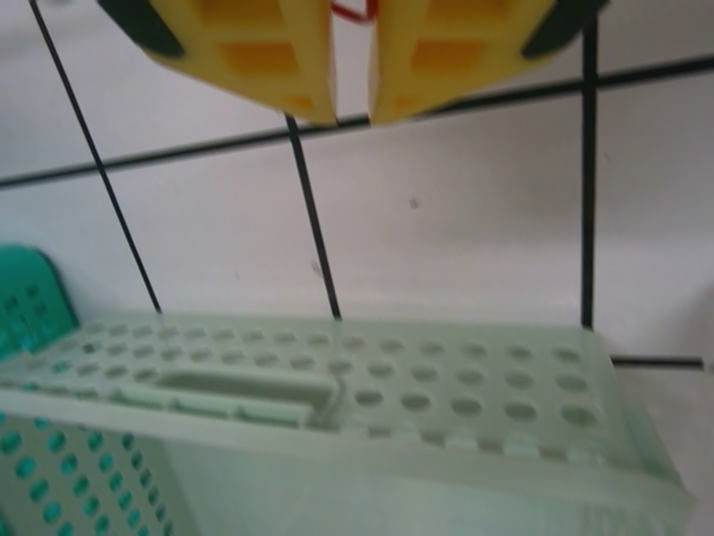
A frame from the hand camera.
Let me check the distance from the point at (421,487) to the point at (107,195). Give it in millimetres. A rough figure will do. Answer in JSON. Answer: {"result_mm": 208}
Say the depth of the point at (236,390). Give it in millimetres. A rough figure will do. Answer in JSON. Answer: {"result_mm": 149}
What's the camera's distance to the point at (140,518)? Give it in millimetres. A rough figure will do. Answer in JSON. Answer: {"result_mm": 255}
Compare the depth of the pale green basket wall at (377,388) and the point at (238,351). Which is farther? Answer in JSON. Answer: {"result": "point at (238,351)"}
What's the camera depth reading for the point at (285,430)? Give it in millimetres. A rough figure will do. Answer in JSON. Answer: {"result_mm": 113}
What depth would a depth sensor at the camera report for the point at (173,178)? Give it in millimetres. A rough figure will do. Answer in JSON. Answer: {"result_mm": 190}
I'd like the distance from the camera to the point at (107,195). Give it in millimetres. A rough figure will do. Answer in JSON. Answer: {"result_mm": 205}
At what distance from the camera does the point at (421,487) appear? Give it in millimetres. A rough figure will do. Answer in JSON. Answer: {"result_mm": 221}
